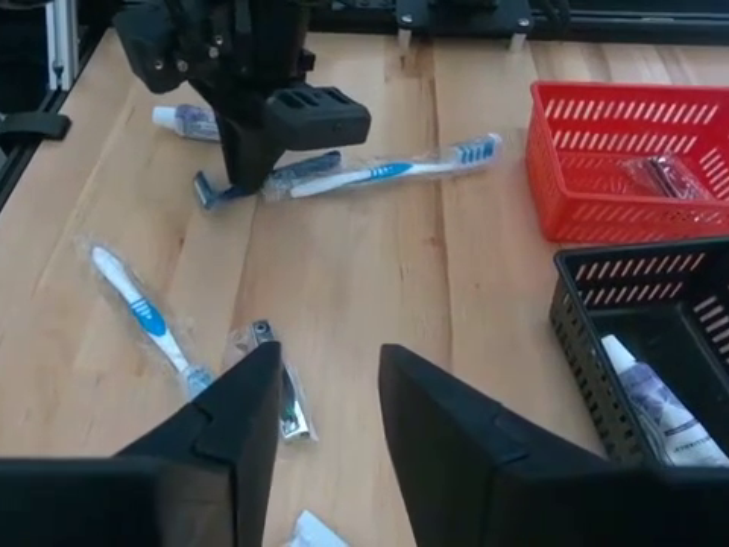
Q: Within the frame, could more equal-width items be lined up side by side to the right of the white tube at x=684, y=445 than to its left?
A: No.
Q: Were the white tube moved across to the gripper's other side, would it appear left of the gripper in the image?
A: Yes.
